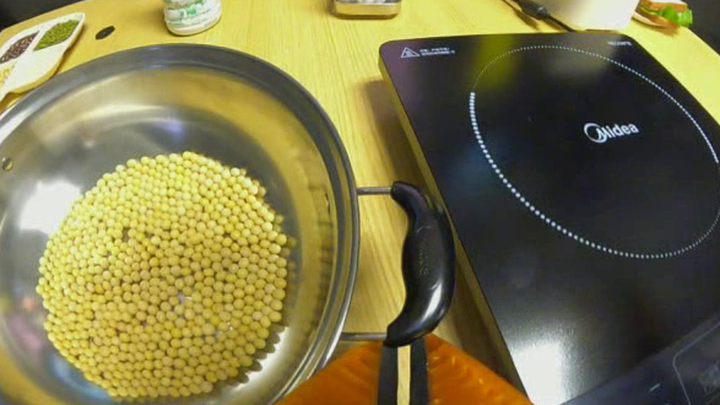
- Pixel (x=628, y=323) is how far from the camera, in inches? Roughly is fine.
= 6
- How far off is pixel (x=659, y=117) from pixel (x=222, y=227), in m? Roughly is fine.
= 0.31
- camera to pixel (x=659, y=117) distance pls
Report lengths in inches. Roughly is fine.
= 8
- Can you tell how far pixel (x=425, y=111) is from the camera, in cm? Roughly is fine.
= 22
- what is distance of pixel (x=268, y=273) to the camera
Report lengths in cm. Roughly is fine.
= 22
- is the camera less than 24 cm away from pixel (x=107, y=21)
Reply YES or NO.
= NO.
